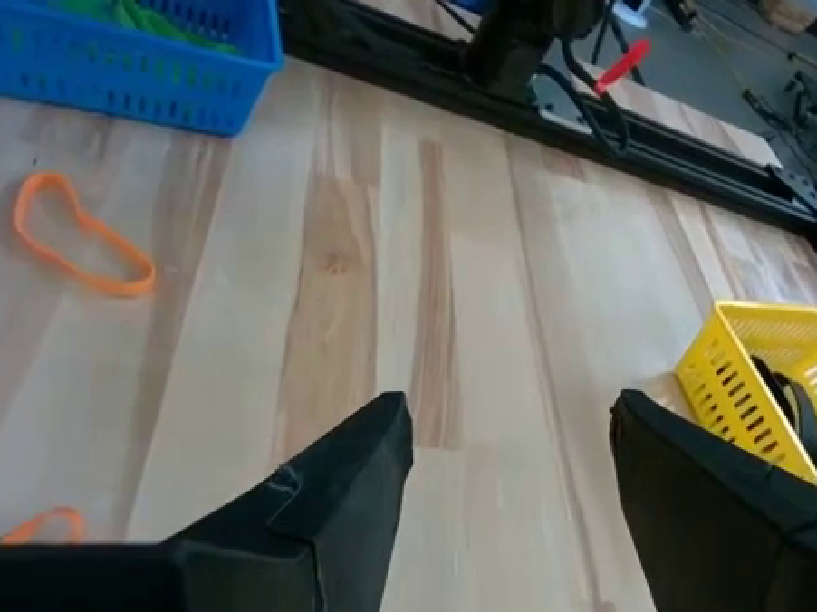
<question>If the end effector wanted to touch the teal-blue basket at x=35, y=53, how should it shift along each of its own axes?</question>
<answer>Left: 207mm, up: 77mm, forward: 195mm.</answer>
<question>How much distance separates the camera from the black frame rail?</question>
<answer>410mm.</answer>
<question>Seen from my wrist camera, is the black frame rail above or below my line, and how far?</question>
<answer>Up: 97mm.</answer>
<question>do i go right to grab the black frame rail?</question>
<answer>No.</answer>
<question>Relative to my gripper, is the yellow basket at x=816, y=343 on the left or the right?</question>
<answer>Right.</answer>
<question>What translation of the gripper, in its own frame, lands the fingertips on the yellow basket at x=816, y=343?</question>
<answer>Right: 233mm, down: 102mm, forward: 283mm.</answer>
